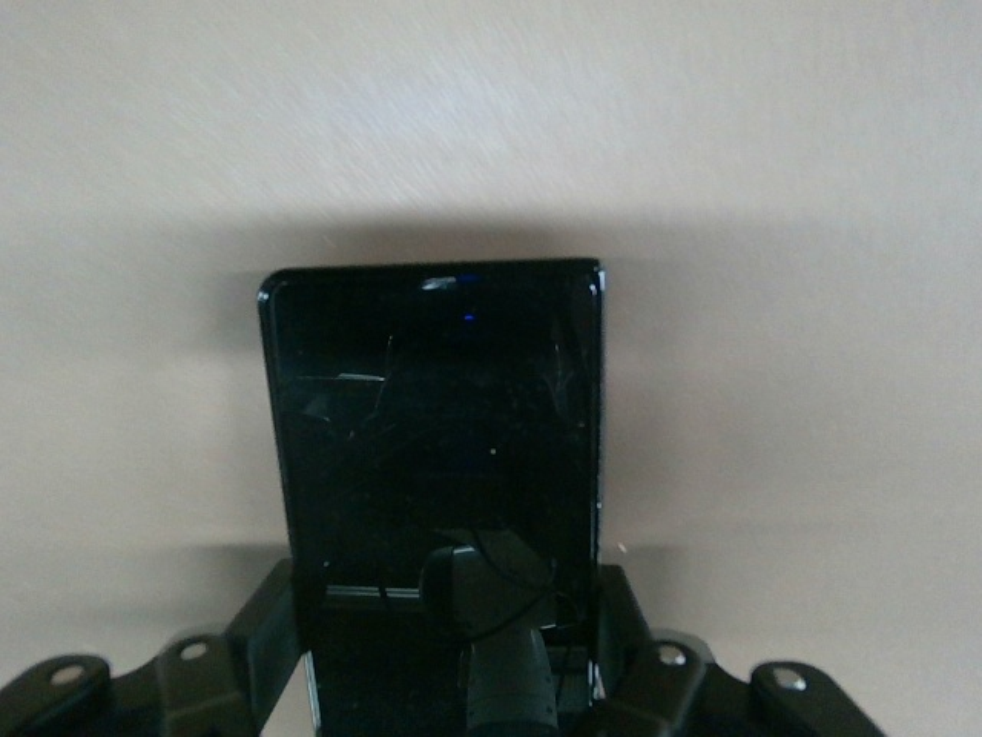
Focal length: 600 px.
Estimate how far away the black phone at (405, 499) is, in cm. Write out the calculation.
Real span ≈ 6.8 cm
Edge pixels: (285, 503), (599, 494)
Span in the image = sqrt((599 - 285)^2 + (503 - 494)^2) = 314 px
Depth = focal length * real span / span in the image = 600 * 6.8 / 314 = 13.0 cm
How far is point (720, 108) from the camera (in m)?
0.127
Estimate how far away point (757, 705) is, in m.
0.101
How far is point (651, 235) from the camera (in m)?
0.134
